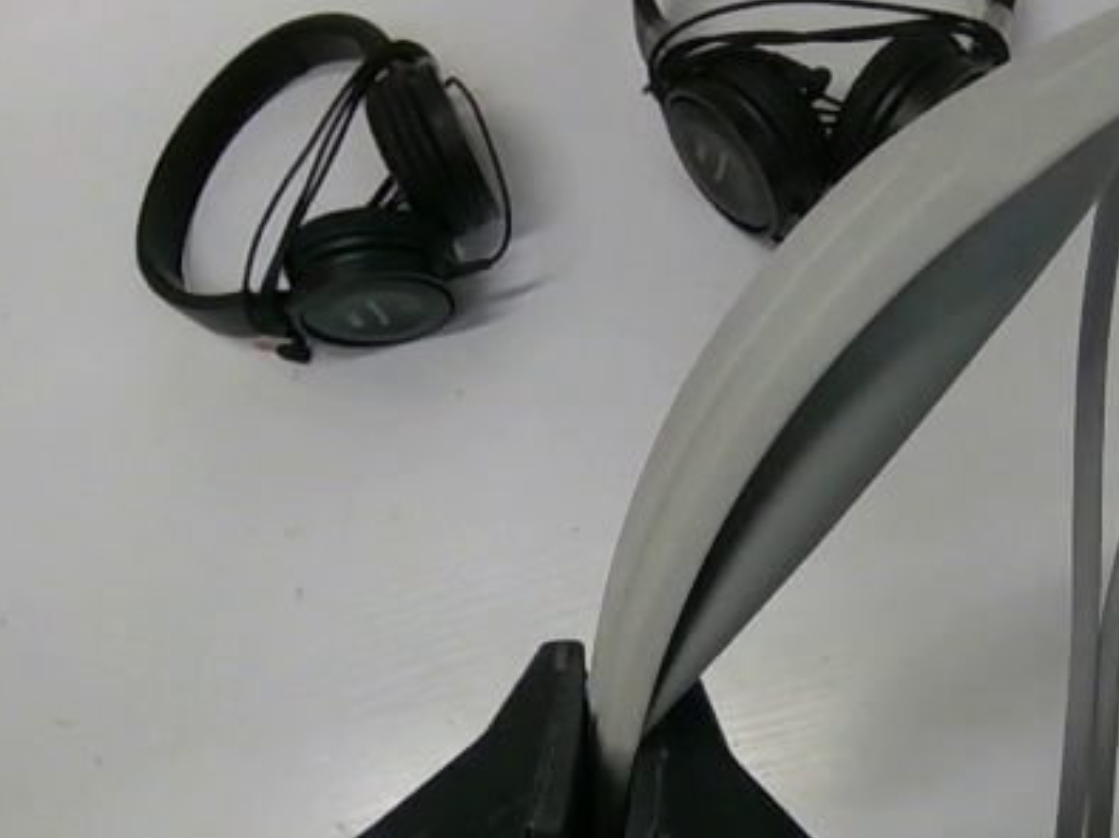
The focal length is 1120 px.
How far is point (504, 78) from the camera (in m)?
0.50
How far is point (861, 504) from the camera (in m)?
0.43
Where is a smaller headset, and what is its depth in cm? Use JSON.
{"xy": [762, 137], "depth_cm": 40.6}
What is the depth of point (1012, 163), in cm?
9.9
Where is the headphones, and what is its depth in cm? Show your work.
Location: (359, 274)
Edge pixels: (221, 332), (435, 71)
Apparent size = √((435 − 221)² + (332 − 71)²) = 338 px
True size ≈ 13.8 cm
Depth = focal length × true size ÷ apparent size = 1120 × 13.8 ÷ 338 = 45.7 cm
